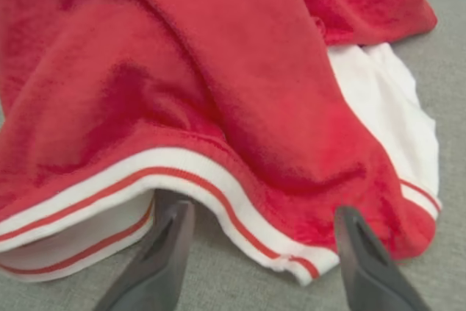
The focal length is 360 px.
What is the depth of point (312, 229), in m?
0.151
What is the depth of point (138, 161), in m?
0.117
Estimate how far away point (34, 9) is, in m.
0.122
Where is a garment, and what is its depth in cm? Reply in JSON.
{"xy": [170, 74], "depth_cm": 11.3}
